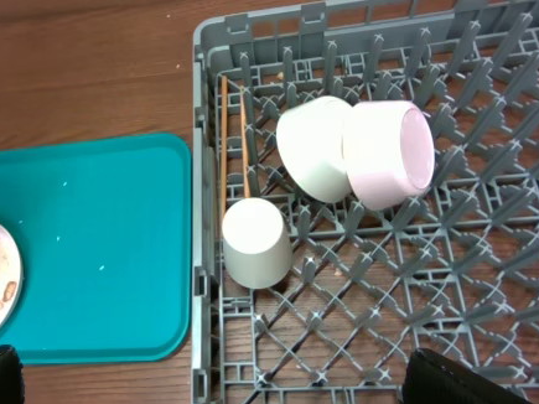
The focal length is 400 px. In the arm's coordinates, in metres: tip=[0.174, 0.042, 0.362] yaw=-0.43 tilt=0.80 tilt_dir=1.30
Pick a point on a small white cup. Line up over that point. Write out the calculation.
Small white cup: at (258, 248)
Going straight down, the gripper lands at: (266, 371)
Error right in the image ≈ -0.001 m
Error up in the image ≈ 0.104 m
Image right, in the arm's axes = (cos(yaw), sin(yaw)) = (cos(-0.43), sin(-0.43)) = (0.909, -0.417)
Image up, in the arm's axes = (-sin(yaw), cos(yaw)) = (0.417, 0.909)
Move = error right × image right + error up × image up = -0.001 × (0.909, -0.417) + 0.104 × (0.417, 0.909) = (0.042, 0.095) m
Target = tip + move = (0.174, 0.042) + (0.042, 0.095) = (0.216, 0.137) m
Length of the move = √(0.042² + 0.095²) = 0.104 m
Lined up to begin with (within 0.02 m)? 0.104 ≥ 0.02, so no
